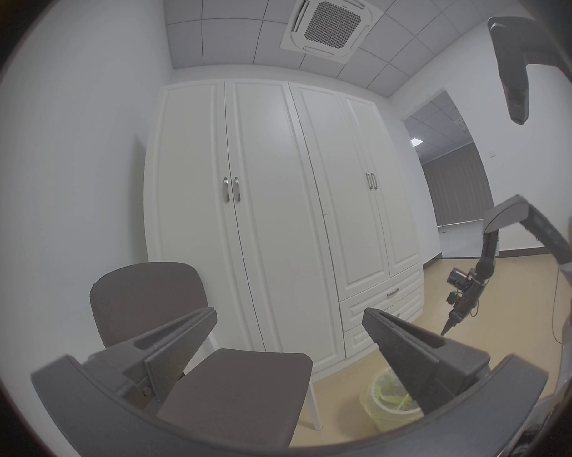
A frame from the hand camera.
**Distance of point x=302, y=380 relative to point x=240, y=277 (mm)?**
~433 millimetres

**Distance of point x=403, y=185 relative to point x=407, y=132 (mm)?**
~2151 millimetres

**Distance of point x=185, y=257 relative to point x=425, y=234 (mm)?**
~2727 millimetres

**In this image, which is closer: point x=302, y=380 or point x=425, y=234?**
point x=302, y=380

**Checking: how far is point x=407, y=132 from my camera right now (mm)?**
~2134 millimetres

